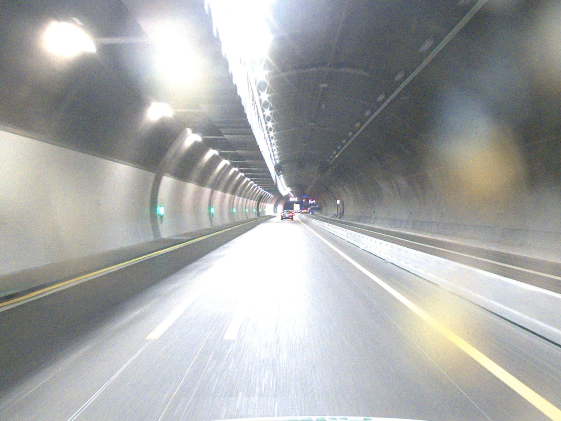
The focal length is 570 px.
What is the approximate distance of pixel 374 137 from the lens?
141ft

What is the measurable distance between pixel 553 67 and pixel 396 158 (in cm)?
2632

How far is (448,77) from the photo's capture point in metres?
23.6

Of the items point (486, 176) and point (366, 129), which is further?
point (366, 129)

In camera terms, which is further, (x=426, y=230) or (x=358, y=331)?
(x=426, y=230)

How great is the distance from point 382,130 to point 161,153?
62.4 feet

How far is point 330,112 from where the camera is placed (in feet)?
130

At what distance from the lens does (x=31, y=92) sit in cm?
1250

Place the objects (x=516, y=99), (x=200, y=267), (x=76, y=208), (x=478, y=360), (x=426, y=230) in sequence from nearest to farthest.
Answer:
1. (x=478, y=360)
2. (x=200, y=267)
3. (x=76, y=208)
4. (x=516, y=99)
5. (x=426, y=230)

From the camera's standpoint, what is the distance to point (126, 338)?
6912 mm

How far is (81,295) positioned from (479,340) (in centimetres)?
716

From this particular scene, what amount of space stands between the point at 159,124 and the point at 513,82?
13378mm

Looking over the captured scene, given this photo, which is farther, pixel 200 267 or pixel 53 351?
pixel 200 267

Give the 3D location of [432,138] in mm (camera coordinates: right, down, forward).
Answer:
(8870, -4000, 32747)

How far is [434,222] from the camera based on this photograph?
39.6 meters

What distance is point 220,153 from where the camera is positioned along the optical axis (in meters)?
39.3

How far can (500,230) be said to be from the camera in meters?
27.1

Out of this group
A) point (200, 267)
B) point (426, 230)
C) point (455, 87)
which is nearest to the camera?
point (200, 267)

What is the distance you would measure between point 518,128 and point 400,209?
1156 inches

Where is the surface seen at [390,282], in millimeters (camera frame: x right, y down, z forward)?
(2376, 1487, 12167)

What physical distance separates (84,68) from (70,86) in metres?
0.52

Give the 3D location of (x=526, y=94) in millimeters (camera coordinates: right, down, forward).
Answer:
(8831, -3974, 20038)

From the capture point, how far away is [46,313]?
853 centimetres
